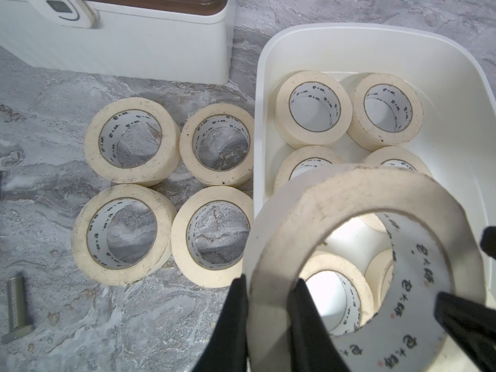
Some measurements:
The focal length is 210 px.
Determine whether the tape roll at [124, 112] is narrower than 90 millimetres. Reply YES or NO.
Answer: NO
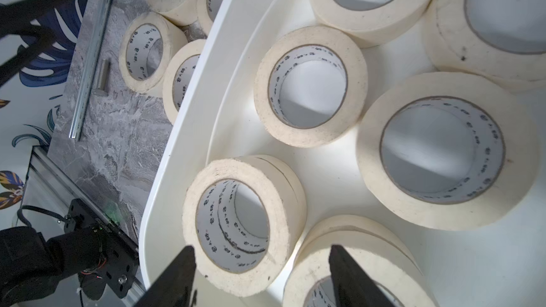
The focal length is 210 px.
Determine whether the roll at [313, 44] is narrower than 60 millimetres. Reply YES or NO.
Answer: NO
